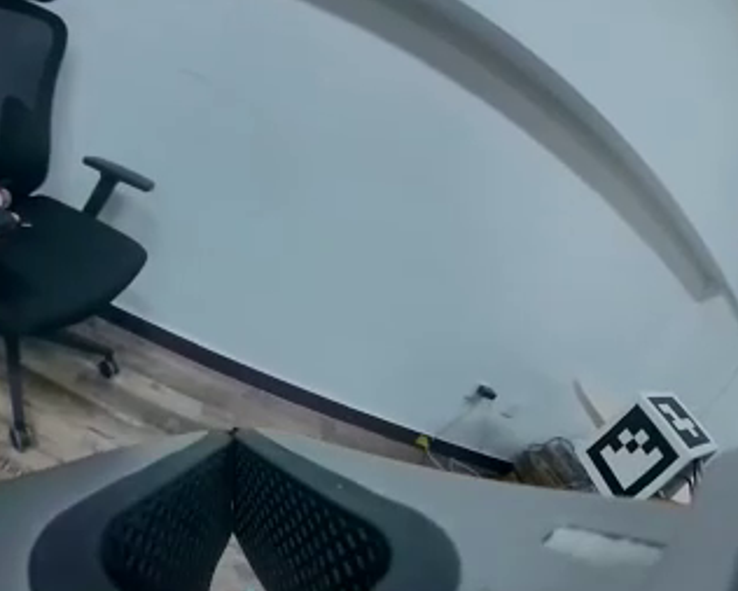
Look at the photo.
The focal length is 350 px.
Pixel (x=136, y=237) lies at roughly 1.030 meters from the camera.
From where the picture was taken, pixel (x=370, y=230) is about 1.205 meters away.
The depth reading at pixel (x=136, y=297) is 1.130 meters.
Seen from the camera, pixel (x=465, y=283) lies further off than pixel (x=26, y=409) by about 0.727 meters.
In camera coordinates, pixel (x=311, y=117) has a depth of 0.999 meters.
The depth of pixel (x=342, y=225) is 1.177 meters.
